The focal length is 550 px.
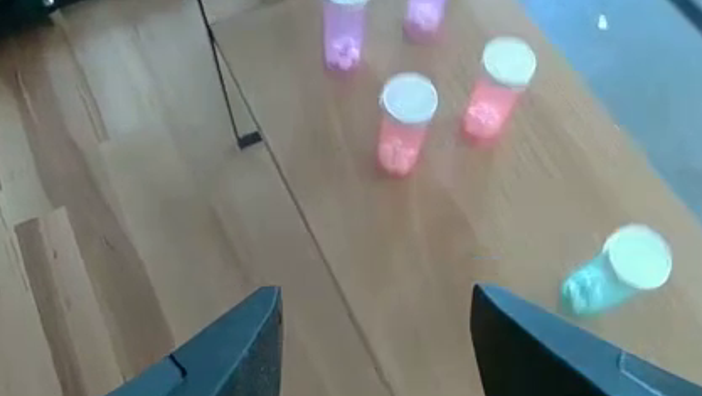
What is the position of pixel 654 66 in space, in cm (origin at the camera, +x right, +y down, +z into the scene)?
(88.5, -38.3, 162.6)

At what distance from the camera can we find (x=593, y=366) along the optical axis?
0.071 meters

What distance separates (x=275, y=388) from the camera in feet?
0.303

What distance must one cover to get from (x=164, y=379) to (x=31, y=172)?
481 mm

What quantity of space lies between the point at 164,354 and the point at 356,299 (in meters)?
0.202

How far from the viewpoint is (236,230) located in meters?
0.453

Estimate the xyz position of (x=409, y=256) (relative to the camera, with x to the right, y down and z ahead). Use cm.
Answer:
(3.1, 3.2, 29.4)

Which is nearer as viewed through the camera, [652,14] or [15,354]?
[15,354]

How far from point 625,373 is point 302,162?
258mm

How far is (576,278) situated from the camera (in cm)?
27.9

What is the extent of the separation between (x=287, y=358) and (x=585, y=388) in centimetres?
36.3

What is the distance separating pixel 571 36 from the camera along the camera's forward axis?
166.3 cm

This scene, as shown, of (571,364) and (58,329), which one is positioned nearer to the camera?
(571,364)

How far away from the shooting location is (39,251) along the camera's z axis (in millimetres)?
437

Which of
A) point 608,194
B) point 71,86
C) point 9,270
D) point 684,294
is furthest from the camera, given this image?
point 71,86

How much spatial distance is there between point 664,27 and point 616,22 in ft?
0.467

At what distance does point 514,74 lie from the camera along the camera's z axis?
27.4 cm

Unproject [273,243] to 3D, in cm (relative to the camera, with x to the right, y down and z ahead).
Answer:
(-6.4, 3.8, 45.0)

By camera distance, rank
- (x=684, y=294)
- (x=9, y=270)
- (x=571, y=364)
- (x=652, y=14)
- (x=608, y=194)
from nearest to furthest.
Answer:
(x=571, y=364)
(x=684, y=294)
(x=608, y=194)
(x=9, y=270)
(x=652, y=14)

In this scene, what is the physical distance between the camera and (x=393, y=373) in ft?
0.872

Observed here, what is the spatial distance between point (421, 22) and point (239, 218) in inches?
8.49

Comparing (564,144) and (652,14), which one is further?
(652,14)

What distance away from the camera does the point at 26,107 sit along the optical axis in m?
0.498
